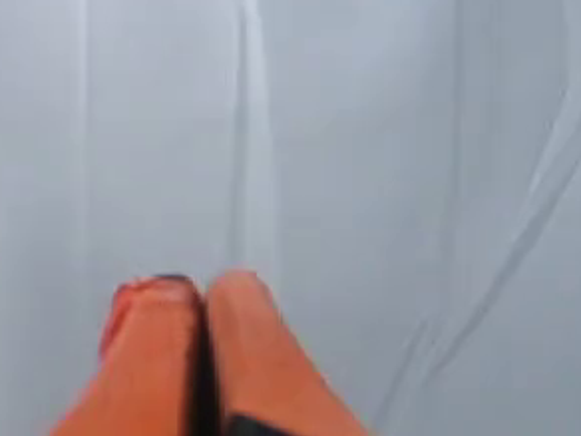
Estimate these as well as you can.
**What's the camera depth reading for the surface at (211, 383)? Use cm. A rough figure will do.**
10 cm

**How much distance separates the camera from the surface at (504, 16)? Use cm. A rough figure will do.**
75 cm

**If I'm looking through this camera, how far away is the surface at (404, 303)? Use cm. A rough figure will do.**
76 cm

